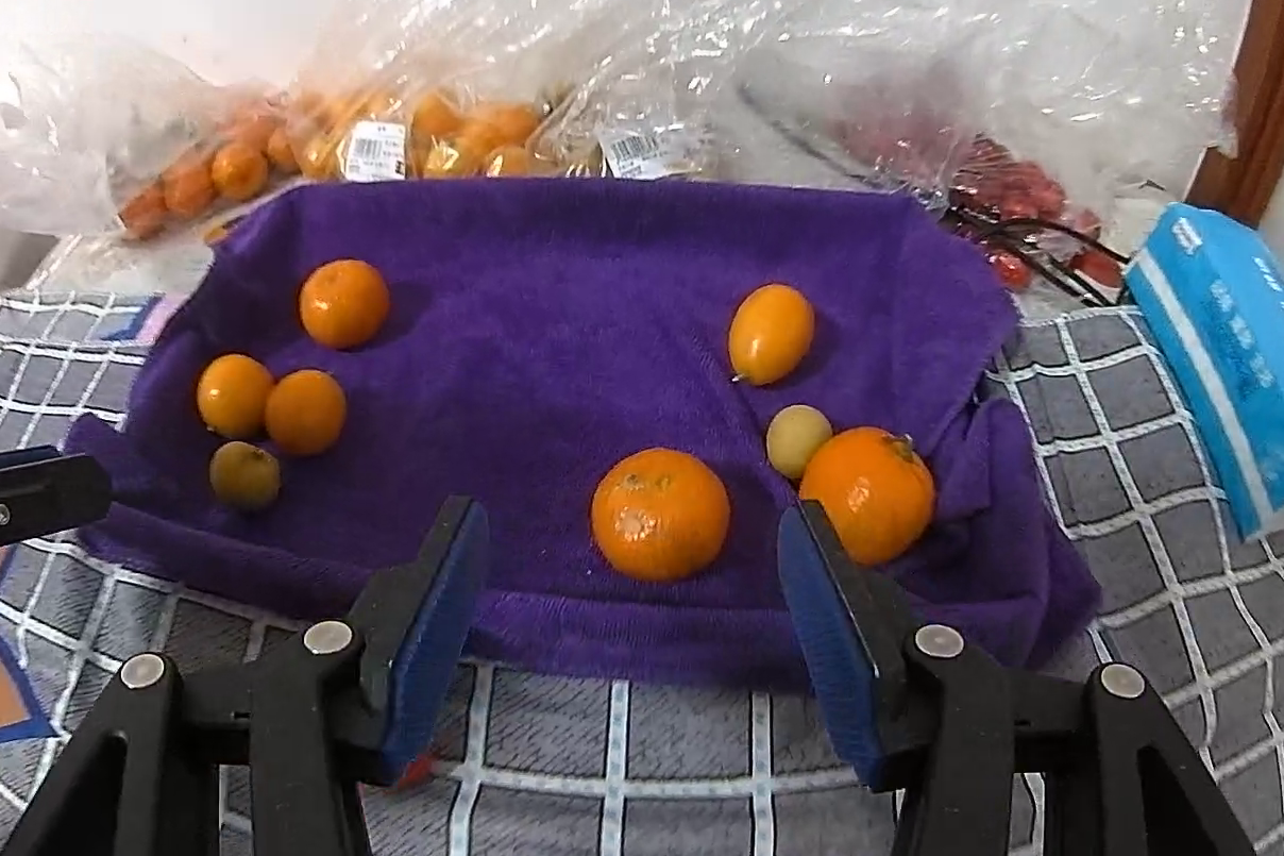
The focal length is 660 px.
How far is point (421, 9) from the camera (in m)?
0.33
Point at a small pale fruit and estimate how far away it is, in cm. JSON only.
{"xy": [798, 439], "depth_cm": 21.5}
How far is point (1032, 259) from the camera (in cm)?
28.9
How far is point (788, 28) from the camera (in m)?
0.27
